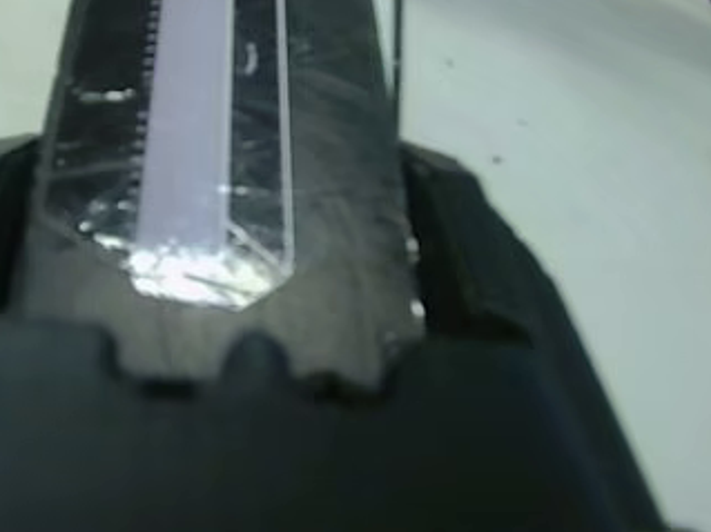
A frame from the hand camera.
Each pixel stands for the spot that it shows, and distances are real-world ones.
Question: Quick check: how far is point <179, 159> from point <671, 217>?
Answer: Estimated: 21.7 centimeters.

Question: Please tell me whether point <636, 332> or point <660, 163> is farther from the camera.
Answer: Farther: point <660, 163>

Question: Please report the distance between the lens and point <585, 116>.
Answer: Roughly 27.5 centimeters.

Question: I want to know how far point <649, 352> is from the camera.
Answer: 21.1 centimeters, roughly.

